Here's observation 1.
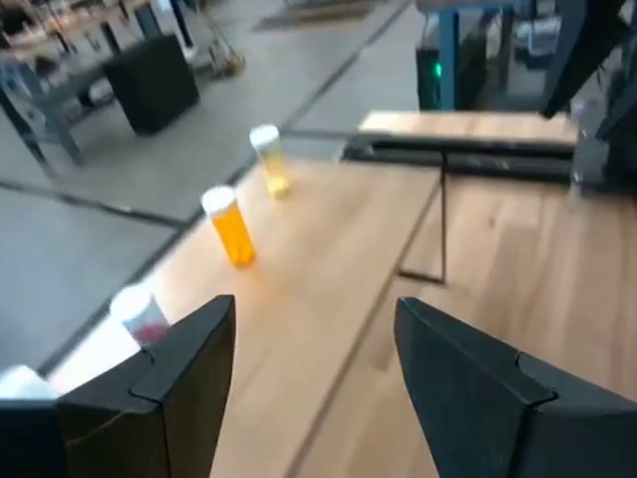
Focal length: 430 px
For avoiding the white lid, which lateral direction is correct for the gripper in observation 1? right
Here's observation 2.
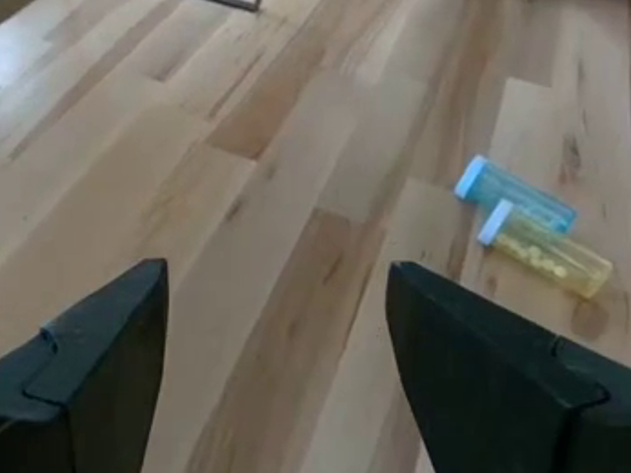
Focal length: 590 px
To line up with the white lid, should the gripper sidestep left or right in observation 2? right
